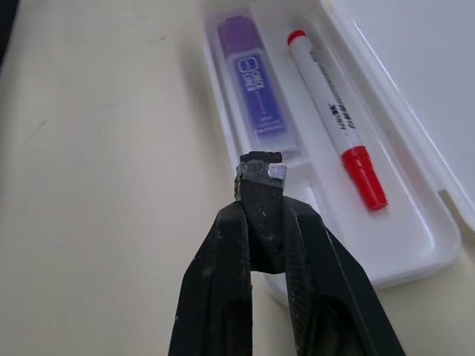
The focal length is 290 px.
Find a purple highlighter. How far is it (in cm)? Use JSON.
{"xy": [243, 48], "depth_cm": 19.2}
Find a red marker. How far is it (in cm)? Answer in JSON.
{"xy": [340, 126], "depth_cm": 16.0}
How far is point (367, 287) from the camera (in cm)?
6.2
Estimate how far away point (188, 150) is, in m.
0.182
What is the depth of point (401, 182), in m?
0.153
